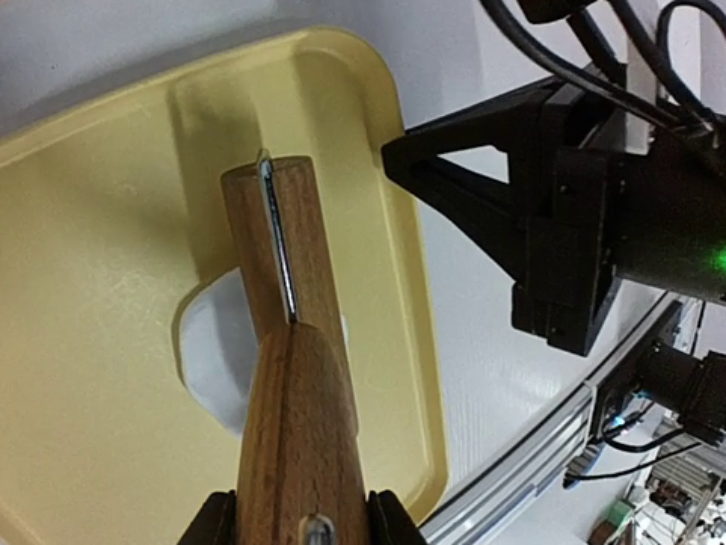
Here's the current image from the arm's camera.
1. Which is more close to camera, point (x=308, y=320) or the brown wooden rolling pin at (x=305, y=408)?
The brown wooden rolling pin at (x=305, y=408)
2. What's the depth to point (x=252, y=53), in millimetres?
168 millimetres
3. Give the depth of point (x=716, y=157) relative to the camera. Give it in millimetres.
114 millimetres
